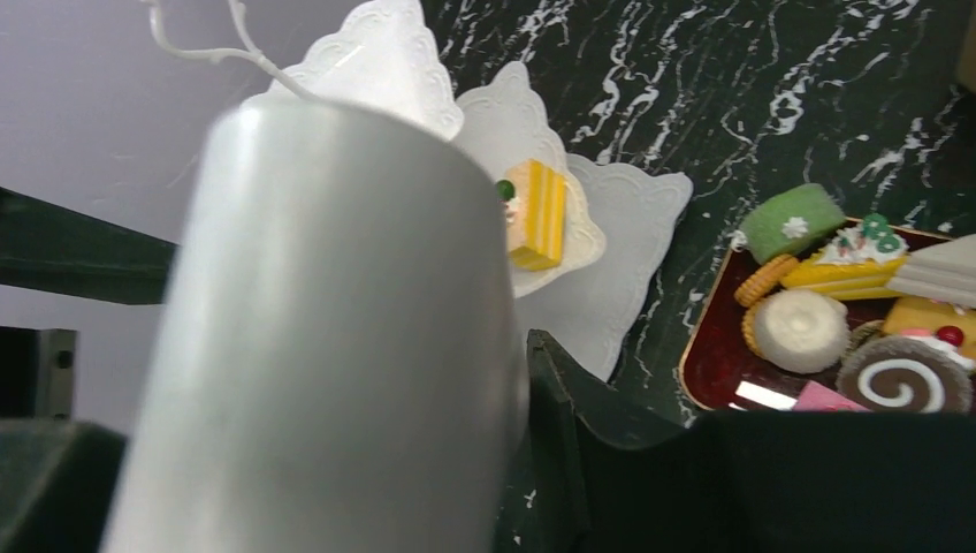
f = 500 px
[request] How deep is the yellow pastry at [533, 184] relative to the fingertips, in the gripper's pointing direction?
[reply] approximately 0.170 m
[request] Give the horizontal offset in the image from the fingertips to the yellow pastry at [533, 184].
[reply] 0.039 m to the right
